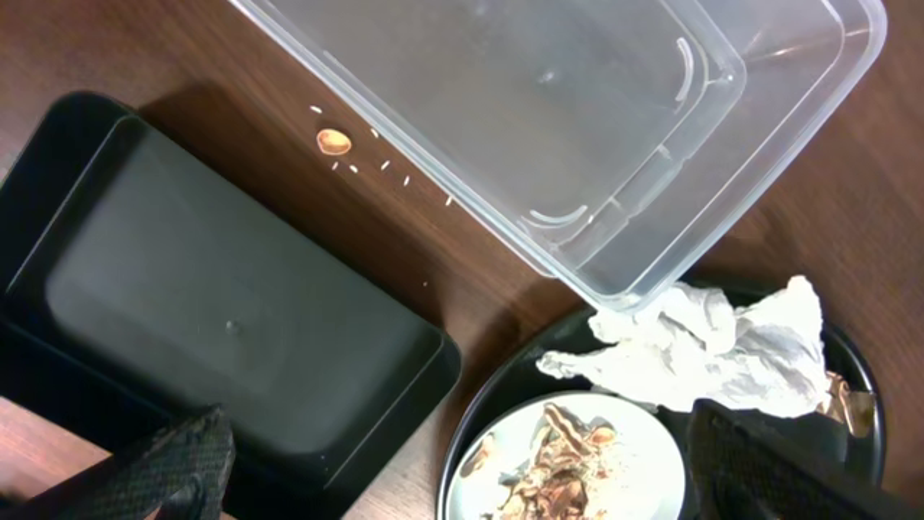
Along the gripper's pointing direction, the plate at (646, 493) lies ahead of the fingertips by 18.0cm.
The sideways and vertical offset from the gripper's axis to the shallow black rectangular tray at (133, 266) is 21.5cm to the left and 6.4cm down.
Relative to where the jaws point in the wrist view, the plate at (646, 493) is 25.6cm down.
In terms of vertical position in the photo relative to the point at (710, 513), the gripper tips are further up.
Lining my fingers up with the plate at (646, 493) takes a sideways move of 14.4cm to the right.
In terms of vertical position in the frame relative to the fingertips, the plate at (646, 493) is further down.
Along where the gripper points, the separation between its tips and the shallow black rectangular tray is 19.9cm.
